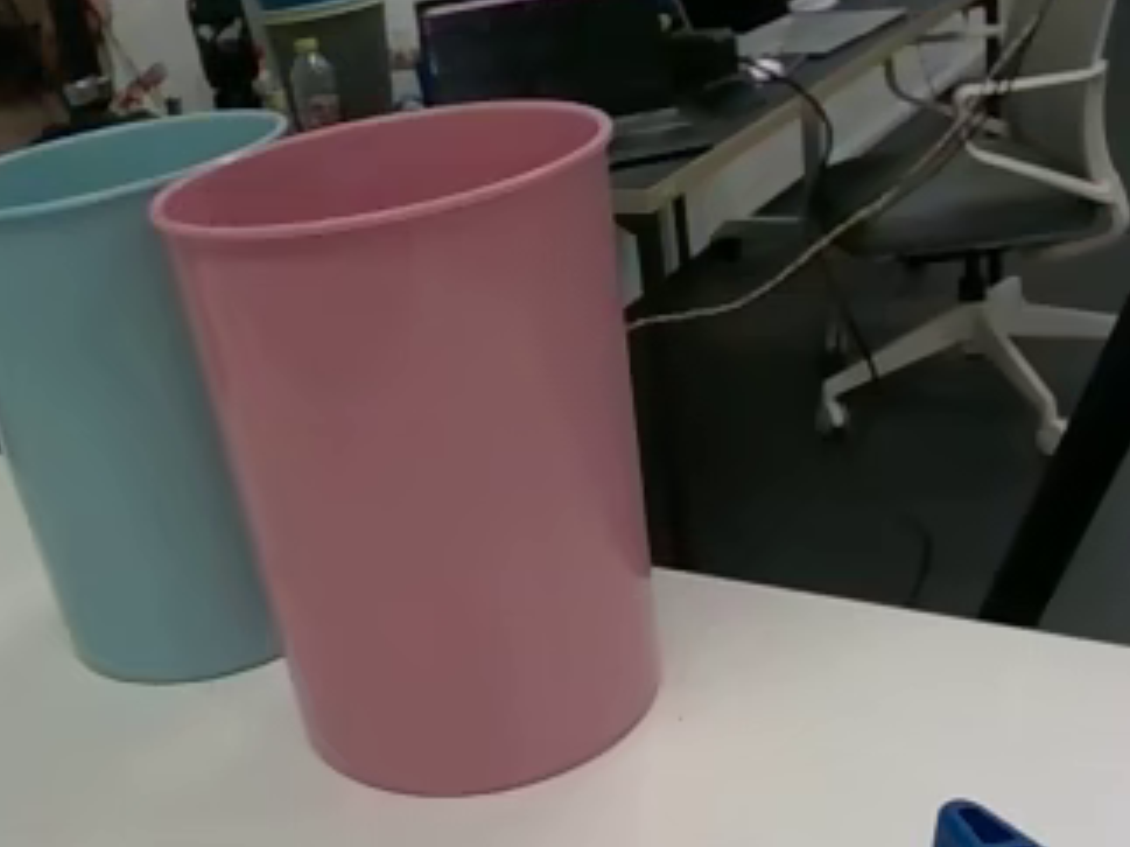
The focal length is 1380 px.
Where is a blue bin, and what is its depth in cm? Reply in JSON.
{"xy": [82, 344], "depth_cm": 53.9}
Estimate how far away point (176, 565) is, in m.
0.580
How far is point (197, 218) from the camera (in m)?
0.517
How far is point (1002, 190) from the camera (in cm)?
222.0
